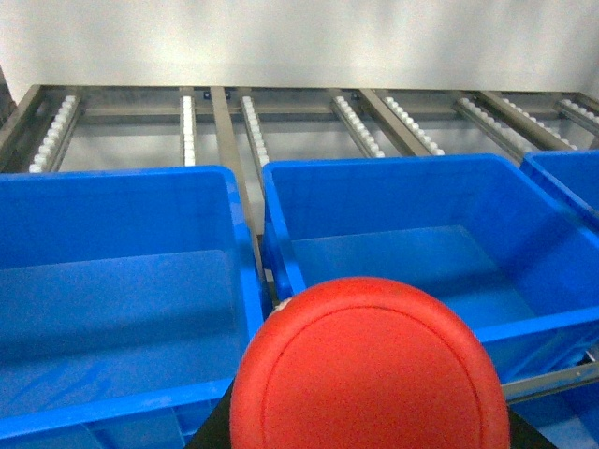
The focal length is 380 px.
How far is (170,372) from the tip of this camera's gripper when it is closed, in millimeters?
436

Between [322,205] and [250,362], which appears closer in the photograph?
[250,362]

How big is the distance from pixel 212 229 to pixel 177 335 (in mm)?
164

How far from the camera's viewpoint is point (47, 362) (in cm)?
46.0

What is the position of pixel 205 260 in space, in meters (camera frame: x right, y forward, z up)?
(-0.162, 0.592, -0.040)

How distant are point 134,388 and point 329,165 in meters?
0.391

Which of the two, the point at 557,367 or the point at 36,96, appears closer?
the point at 557,367

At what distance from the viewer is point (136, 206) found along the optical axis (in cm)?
51.9

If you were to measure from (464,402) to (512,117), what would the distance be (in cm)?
133.3

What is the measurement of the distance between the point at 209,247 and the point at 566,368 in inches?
21.73

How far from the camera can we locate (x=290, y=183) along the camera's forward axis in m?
0.562

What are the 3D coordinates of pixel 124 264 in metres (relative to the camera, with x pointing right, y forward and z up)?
(-0.279, 0.571, -0.045)

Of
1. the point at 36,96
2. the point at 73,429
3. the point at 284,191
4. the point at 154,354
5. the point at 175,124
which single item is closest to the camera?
the point at 73,429

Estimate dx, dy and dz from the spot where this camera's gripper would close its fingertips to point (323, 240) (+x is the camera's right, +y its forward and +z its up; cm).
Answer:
(1.7, 56.1, 1.2)

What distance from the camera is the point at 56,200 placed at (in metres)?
0.487

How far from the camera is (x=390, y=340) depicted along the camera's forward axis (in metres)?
0.072

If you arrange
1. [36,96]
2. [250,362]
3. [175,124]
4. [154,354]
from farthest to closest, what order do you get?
[175,124]
[36,96]
[154,354]
[250,362]

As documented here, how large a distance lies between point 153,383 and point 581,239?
1.976ft

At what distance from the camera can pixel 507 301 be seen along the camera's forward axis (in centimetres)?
62.1

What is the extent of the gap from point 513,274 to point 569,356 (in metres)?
0.172

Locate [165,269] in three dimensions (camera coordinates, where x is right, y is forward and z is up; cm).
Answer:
(-21.8, 57.2, -5.3)

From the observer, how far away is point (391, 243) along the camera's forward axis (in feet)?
2.230

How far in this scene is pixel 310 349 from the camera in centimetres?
7.2

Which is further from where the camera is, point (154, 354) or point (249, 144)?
point (249, 144)

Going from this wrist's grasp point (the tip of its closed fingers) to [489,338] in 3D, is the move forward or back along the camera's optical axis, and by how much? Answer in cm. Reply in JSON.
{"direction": "forward", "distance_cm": 26.6}

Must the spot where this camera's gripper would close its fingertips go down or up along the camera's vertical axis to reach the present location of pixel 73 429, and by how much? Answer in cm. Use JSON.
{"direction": "down", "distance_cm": 12.0}

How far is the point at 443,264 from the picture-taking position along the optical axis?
663mm
